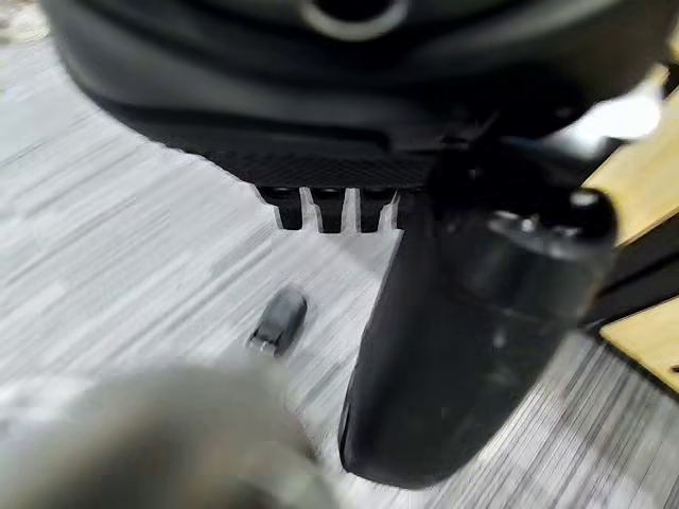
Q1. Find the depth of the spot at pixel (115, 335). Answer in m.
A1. 0.600 m

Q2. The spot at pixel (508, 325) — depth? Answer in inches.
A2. 2.0 in

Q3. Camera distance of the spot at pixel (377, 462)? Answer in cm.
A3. 8.5 cm

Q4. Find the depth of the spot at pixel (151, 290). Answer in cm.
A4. 64.1 cm

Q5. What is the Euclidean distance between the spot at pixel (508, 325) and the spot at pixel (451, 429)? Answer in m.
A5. 0.030 m

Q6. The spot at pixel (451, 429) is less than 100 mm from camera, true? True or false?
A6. true

